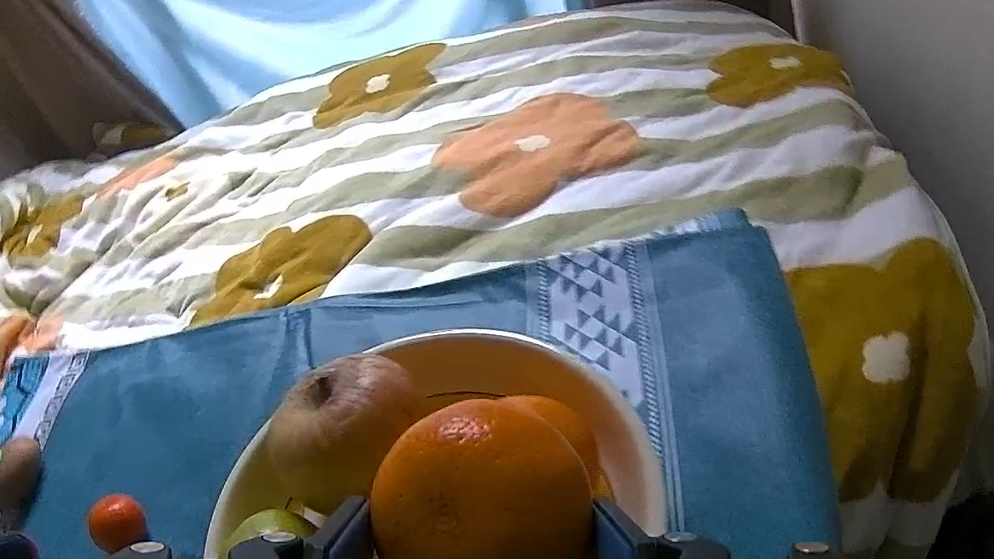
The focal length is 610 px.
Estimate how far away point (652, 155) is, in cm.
72.6
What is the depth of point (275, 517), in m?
0.241
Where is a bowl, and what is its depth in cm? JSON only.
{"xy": [459, 363], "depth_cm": 29.7}
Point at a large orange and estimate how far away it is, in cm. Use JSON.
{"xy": [482, 498], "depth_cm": 12.0}
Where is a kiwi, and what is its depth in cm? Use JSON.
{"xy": [13, 480], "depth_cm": 35.4}
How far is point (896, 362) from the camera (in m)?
0.428
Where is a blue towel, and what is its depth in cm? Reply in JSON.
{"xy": [690, 319], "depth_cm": 29.8}
